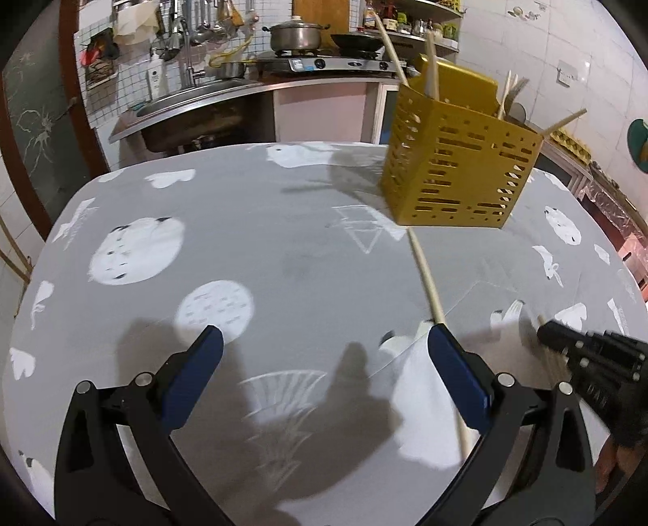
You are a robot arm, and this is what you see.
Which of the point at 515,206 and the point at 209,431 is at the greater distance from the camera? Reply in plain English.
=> The point at 515,206 is farther.
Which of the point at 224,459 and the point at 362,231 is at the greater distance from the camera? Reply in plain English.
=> The point at 362,231 is farther.
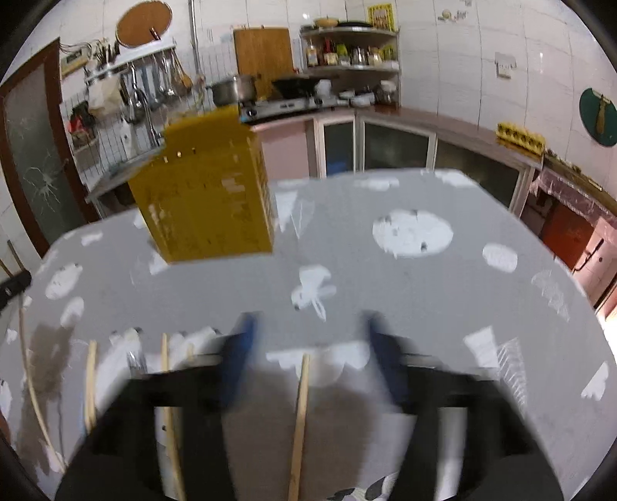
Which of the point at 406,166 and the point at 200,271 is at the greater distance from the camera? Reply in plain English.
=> The point at 406,166 is farther.
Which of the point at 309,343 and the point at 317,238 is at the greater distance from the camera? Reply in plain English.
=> The point at 317,238 is farther.
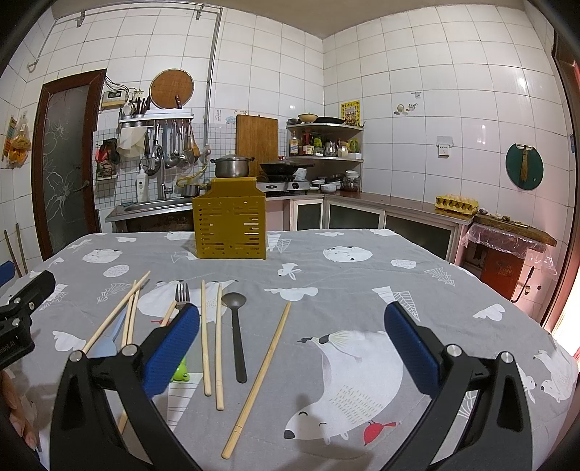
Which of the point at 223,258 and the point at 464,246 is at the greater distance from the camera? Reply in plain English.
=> The point at 464,246 is farther.
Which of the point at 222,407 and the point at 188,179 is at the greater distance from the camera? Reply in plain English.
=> The point at 188,179 is farther.
